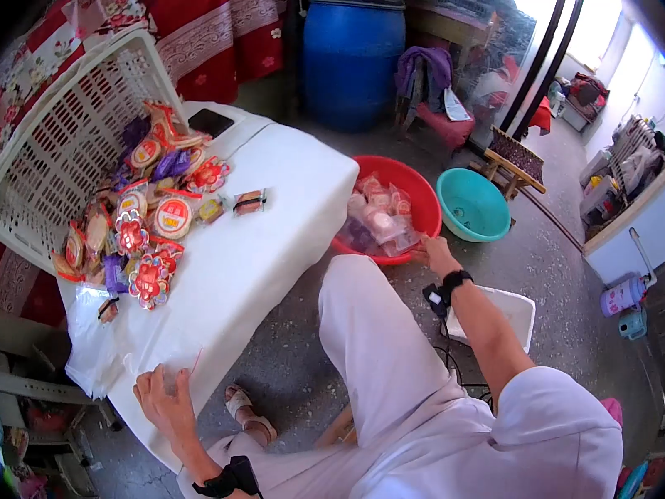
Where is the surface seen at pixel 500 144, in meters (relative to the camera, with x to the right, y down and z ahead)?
(0.735, -0.472, 0.885)

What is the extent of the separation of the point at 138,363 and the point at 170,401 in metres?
0.117

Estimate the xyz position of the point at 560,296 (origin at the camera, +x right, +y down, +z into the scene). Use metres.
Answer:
(1.123, 0.210, 0.864)

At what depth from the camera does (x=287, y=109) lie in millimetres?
1288

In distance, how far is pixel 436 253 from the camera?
0.506 meters

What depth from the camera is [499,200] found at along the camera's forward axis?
99.0cm

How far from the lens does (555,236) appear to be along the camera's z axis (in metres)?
1.026

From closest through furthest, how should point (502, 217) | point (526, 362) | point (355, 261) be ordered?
point (526, 362), point (355, 261), point (502, 217)

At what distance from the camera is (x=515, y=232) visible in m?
1.042

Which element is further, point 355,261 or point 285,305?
point 285,305

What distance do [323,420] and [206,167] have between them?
787 mm

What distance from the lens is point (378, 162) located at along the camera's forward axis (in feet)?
3.285

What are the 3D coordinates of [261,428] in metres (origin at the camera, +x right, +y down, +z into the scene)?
(-0.206, 0.513, 0.588)

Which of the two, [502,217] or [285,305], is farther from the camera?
[502,217]

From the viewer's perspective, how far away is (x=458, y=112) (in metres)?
0.990

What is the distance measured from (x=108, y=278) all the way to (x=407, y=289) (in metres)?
0.905

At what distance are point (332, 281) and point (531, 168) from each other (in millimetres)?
1052

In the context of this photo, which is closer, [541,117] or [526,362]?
[526,362]

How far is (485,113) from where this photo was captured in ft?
3.466

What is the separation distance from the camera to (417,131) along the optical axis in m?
1.115

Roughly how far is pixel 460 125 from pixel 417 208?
19.07 inches

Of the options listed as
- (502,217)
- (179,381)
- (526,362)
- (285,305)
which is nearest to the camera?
(526,362)

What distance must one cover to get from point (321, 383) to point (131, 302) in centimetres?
61.2
